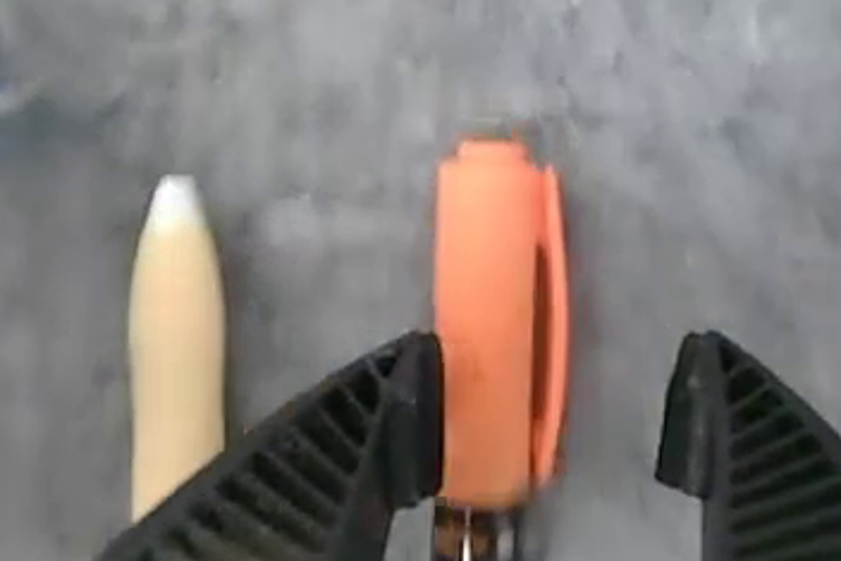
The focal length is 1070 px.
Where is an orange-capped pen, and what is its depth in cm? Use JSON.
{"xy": [500, 311], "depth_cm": 12.7}
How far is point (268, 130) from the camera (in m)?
0.136
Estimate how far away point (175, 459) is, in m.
0.130
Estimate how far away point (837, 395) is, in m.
0.135
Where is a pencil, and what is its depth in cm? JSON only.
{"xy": [180, 337], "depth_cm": 12.9}
